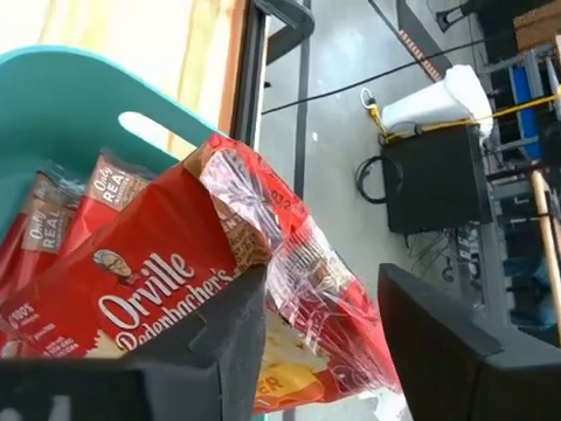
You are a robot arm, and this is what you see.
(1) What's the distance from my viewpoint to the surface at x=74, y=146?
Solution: approx. 0.245 metres
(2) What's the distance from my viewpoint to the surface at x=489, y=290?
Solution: approx. 2.171 metres
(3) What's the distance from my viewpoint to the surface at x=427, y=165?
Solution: approx. 2.096 metres
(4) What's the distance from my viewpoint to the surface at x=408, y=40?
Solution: approx. 3.147 metres
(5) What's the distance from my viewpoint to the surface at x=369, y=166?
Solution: approx. 2.226 metres
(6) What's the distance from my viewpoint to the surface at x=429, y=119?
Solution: approx. 2.278 metres
